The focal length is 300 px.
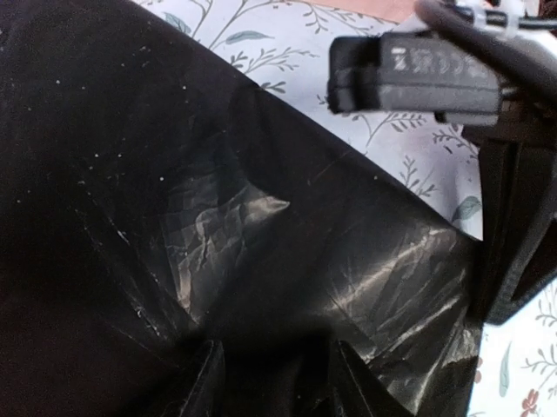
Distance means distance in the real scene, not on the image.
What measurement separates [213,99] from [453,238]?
0.126 meters

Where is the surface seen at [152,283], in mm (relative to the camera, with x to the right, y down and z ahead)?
(-45, 29, 99)

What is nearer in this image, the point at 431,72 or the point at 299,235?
the point at 431,72

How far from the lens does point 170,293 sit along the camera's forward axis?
99 mm

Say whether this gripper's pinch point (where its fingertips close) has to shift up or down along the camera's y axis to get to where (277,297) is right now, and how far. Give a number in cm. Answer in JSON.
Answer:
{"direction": "up", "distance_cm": 1.9}

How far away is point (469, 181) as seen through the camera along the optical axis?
13.8 cm

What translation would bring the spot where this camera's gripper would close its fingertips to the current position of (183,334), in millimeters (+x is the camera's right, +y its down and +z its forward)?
(-33, -6, 1)

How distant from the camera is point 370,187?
121mm

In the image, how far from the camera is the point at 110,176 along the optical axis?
4.28 inches

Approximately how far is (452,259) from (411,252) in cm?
2.3

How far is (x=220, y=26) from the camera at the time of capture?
15.2cm

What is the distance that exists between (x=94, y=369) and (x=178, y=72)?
13.5 centimetres

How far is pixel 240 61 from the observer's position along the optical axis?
0.143 meters

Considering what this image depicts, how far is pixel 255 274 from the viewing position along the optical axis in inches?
4.11

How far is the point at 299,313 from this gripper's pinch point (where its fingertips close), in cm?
1.7

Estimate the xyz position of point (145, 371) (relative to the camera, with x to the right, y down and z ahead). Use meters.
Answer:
(-0.046, 0.059, 0.086)

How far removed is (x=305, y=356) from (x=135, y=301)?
6.4cm

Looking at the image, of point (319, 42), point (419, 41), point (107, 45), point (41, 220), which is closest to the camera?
point (419, 41)

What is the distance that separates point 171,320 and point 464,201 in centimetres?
14.6

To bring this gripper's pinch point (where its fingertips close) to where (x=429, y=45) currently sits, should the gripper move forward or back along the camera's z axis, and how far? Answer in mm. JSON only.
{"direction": "back", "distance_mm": 28}

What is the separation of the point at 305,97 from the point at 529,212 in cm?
11.3

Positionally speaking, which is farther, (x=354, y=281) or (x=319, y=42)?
(x=319, y=42)

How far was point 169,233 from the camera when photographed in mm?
106

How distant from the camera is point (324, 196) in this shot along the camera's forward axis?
0.118 m

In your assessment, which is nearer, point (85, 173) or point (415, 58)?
point (415, 58)

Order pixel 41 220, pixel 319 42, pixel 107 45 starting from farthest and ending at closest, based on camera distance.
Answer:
pixel 319 42 → pixel 107 45 → pixel 41 220

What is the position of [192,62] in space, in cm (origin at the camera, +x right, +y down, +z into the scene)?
(-4.2, -7.2, 13.4)
